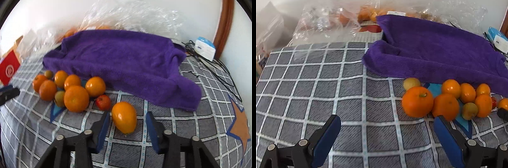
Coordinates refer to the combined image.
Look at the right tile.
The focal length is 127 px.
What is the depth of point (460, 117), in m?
0.167
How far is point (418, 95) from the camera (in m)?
0.151
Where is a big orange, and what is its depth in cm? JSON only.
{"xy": [418, 101], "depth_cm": 14.8}
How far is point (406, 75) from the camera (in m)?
0.202
